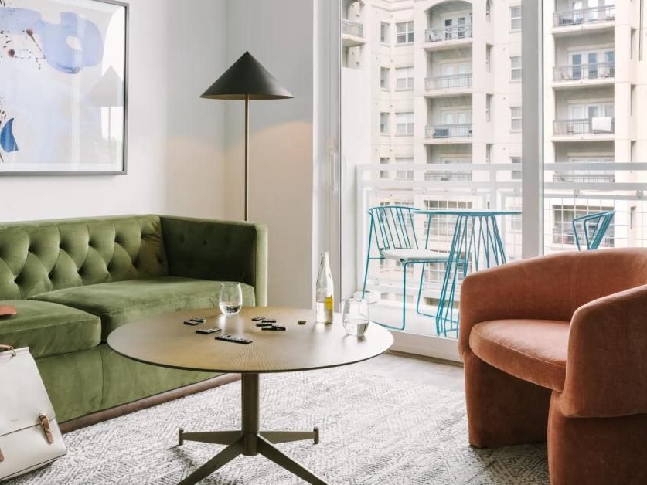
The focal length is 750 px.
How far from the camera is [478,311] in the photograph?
9.11 ft

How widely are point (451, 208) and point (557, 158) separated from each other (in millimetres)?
606

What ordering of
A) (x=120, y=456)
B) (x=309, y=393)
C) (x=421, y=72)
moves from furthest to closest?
1. (x=421, y=72)
2. (x=309, y=393)
3. (x=120, y=456)

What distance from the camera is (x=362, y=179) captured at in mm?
4312

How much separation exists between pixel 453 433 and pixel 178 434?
1.02m

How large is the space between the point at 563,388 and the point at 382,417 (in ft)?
3.12

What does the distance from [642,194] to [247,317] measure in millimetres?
1859

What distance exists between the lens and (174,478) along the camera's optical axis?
2.35 metres

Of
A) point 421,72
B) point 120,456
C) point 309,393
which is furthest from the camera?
point 421,72

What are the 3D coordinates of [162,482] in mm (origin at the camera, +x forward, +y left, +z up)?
(2320, 500, -748)

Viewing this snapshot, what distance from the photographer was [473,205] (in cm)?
391

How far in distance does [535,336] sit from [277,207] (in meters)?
2.24

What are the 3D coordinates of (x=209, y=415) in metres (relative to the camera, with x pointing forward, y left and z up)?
(2.99, 0.46, -0.69)

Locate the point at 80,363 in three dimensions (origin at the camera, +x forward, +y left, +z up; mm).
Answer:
(2770, 909, -454)

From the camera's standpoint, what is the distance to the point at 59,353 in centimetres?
270

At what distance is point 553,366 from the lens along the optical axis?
88.1 inches

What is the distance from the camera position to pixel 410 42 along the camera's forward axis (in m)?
4.09

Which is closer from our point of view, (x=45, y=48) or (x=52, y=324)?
(x=52, y=324)

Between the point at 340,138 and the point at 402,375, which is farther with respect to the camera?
the point at 340,138

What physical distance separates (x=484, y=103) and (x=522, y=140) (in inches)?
12.2

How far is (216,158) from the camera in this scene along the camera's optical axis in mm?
4590

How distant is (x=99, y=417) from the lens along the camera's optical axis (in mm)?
2858

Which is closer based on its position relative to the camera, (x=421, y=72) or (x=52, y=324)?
(x=52, y=324)
